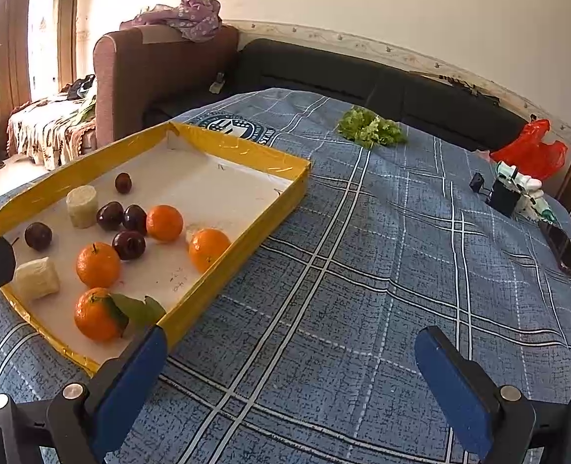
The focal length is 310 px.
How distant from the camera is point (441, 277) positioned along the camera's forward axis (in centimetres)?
28.7

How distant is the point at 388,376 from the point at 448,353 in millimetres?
132

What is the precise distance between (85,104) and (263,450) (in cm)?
210.0

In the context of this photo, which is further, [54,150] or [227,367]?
[54,150]

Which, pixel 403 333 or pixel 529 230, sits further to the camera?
pixel 529 230

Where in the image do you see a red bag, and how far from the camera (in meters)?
[531,149], 0.900 meters

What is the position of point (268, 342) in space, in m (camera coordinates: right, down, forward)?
(-0.012, 0.078, 0.205)

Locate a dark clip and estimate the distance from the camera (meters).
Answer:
(500, 191), 0.419 meters

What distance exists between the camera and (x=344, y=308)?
242 mm

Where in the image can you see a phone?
(567, 252)

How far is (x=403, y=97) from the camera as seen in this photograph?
54.34 inches

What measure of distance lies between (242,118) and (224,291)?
0.410 metres

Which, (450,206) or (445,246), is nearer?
(445,246)

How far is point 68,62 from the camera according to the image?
220.1 centimetres

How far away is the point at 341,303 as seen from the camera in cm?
24.5

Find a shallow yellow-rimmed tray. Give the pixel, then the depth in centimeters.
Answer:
(245, 152), 38.4 centimeters

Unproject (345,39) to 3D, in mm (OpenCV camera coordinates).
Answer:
(350, -1135, 1512)

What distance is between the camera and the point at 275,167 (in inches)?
14.75

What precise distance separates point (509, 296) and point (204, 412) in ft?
1.073

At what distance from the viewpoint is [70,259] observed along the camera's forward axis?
222mm

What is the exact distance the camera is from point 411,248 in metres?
0.318
